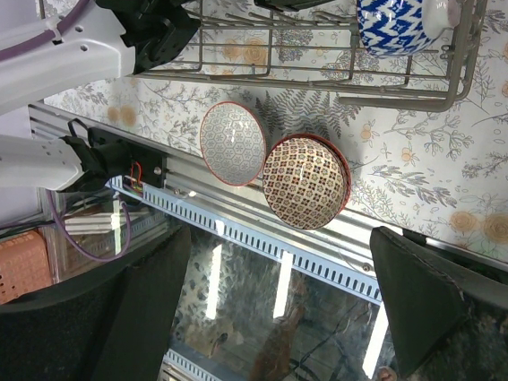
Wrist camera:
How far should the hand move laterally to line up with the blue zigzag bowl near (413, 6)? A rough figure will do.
About 100 millimeters to the right.

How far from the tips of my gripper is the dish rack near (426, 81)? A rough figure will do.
Close to 340 millimeters.

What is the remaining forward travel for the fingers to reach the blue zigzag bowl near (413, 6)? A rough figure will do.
Around 180 millimeters to go.

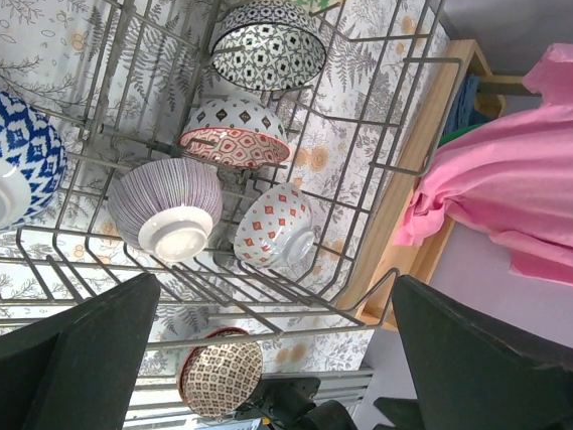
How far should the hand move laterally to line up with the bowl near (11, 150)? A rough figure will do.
About 174 millimeters to the left.

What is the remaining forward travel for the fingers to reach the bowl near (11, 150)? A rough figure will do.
Around 120 millimeters to go.

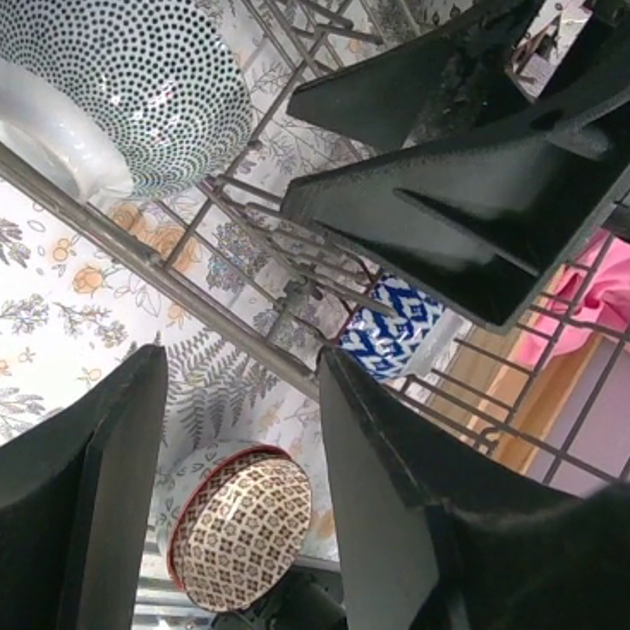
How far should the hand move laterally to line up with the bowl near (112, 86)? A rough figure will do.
About 42 millimeters to the left.

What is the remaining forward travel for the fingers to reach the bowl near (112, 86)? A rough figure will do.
Around 98 millimeters to go.

